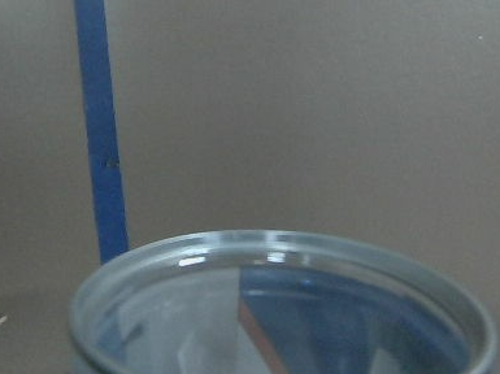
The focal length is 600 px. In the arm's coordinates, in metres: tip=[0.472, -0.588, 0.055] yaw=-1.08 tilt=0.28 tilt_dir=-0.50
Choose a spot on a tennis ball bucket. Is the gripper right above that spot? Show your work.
Tennis ball bucket: pixel (217, 327)
Going straight down, the gripper lands at: (217, 288)
Error right in the picture ≈ -0.001 m
Error up in the picture ≈ -0.013 m
Picture right, in the arm's axes = (cos(yaw), sin(yaw)) = (cos(-1.08), sin(-1.08)) = (0.471, -0.882)
Picture up, in the arm's axes = (-sin(yaw), cos(yaw)) = (0.882, 0.471)
Move = error right · picture right + error up · picture up = -0.001 · (0.471, -0.882) + (-0.013) · (0.882, 0.471) = (-0.012, -0.005) m
Goal = tip + move = (0.472, -0.588) + (-0.012, -0.005) = (0.460, -0.593) m
Distance to move = √((-0.012)² + (-0.005)²) = 0.013 m
Lined up (within 0.02 m)? 0.013 < 0.02, so yes
